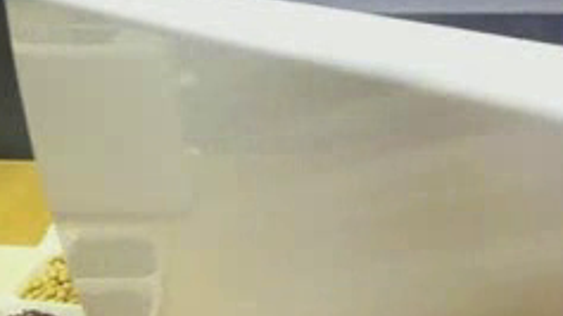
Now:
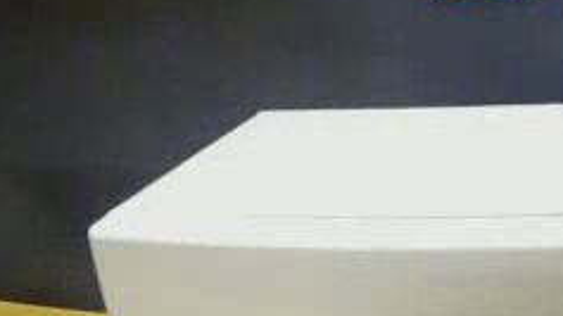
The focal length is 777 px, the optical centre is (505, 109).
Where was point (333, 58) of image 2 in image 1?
out of view
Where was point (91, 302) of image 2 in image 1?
[21, 149]
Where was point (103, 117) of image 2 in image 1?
out of view
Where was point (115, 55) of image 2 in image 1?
out of view
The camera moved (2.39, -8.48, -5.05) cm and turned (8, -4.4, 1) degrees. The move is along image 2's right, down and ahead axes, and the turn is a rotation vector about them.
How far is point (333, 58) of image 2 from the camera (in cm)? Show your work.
In image 1: out of view, so can't triangulate
Depth by eye ≈ 72.6 cm
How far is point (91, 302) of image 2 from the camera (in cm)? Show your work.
In image 1: (21, 149)
Lens distortion: too large to triangulate
Depth by eye ≈ 75.0 cm
